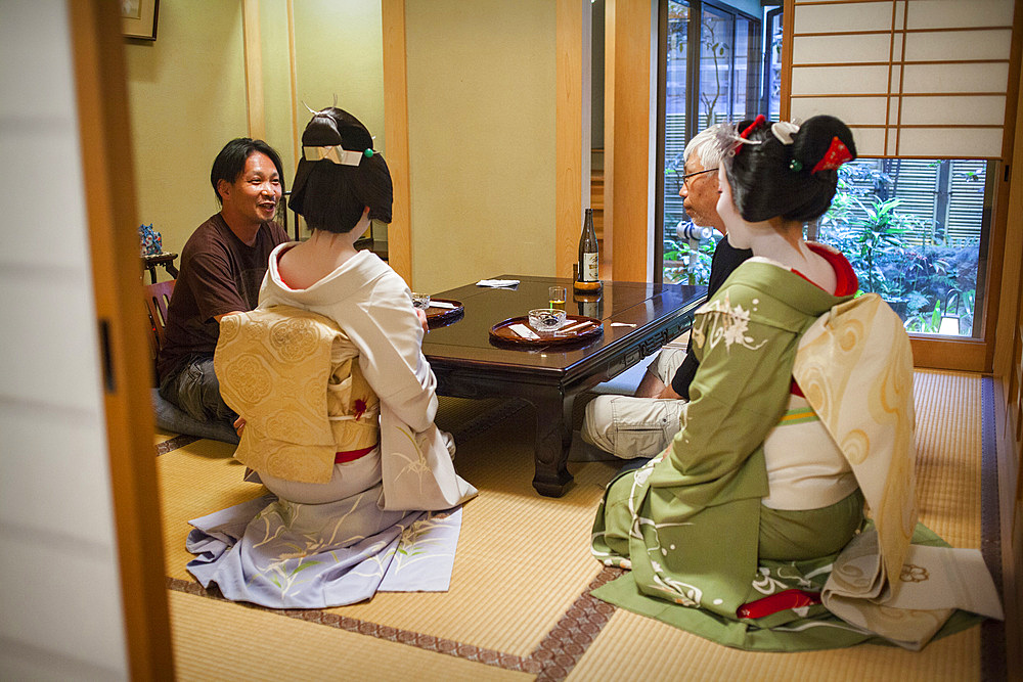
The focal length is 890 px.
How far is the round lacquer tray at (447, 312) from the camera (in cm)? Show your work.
Opposite edges: (425, 313), (464, 313)
Actual span ≈ 15.8 cm
Span in pixels = 464 − 425 = 39 px
Depth = focal length × actual span / span in pixels = 890 × 15.8 / 39 = 360.6 cm
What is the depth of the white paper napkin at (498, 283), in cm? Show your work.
Opposite edges: (475, 283), (519, 284)
Actual span ≈ 21.9 cm
Span in pixels = √((519 − 475)² + (284 − 283)²) = 44 px
Depth = focal length × actual span / span in pixels = 890 × 21.9 / 44 = 443.0 cm
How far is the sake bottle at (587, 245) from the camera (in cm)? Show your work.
Opposite edges: (587, 208), (587, 293)
Actual span ≈ 40.2 cm
Span in pixels = 293 − 208 = 85 px
Depth = focal length × actual span / span in pixels = 890 × 40.2 / 85 = 420.9 cm
